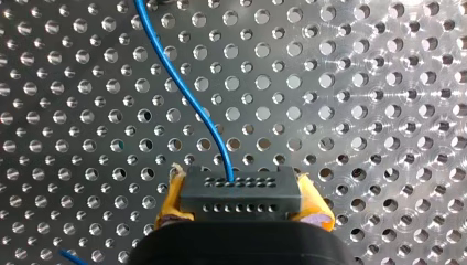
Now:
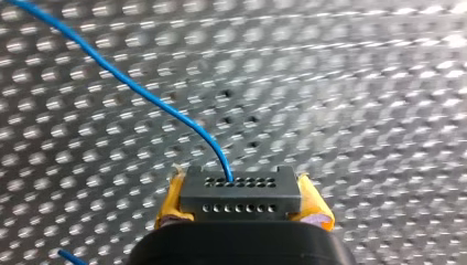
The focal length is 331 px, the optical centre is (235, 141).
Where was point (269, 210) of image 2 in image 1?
moved
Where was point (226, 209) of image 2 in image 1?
moved
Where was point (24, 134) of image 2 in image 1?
hidden
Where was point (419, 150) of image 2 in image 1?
out of view
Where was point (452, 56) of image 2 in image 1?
out of view
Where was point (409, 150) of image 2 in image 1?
out of view
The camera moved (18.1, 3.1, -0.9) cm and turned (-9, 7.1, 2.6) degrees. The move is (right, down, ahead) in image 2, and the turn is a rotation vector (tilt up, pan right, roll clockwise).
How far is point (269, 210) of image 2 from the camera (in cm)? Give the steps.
Match in image 1: it moved, so can't triangulate
Depth by eye ≈ 11.4 cm
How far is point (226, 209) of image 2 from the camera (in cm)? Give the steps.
Match in image 1: it moved, so can't triangulate
Depth by eye ≈ 11.4 cm
